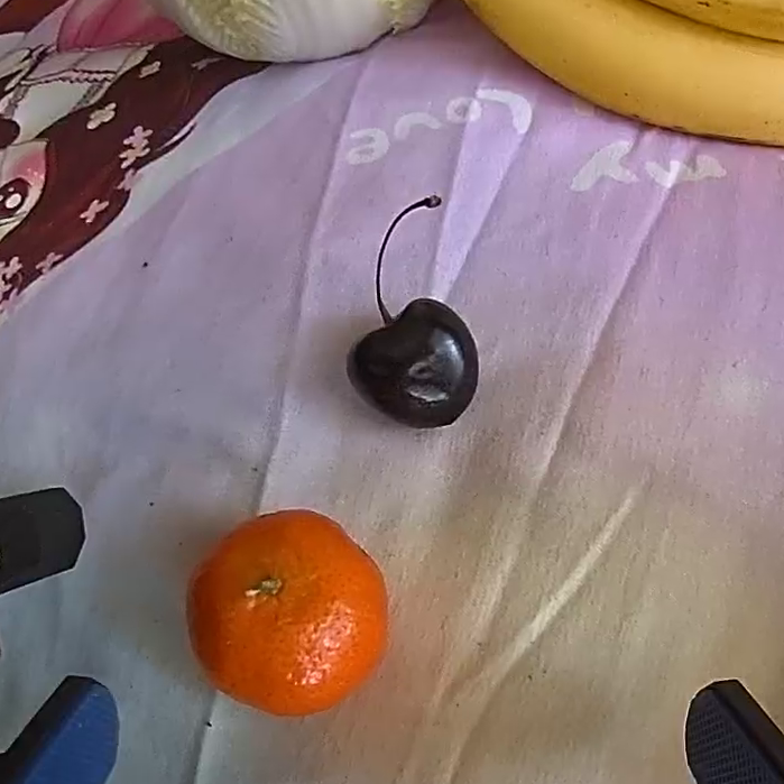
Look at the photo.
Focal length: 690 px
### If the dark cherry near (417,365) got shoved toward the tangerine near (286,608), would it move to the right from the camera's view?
no

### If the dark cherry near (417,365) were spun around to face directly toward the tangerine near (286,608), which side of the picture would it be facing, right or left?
left

